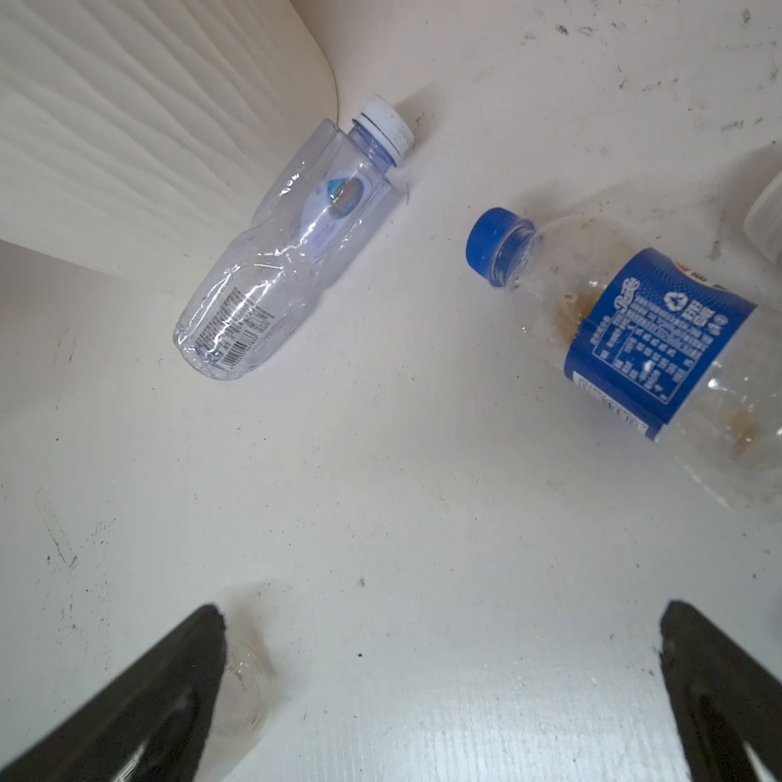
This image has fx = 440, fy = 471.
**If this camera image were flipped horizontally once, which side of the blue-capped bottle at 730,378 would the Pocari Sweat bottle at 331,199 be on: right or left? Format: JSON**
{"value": "right"}

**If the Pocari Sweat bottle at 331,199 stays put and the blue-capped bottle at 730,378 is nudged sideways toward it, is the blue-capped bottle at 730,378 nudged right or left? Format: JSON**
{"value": "left"}

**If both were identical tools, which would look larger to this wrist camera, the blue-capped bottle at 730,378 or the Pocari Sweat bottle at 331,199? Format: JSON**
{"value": "the blue-capped bottle"}

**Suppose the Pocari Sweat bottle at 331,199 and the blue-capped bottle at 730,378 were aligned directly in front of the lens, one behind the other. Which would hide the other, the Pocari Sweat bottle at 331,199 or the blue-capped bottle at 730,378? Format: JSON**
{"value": "the blue-capped bottle"}

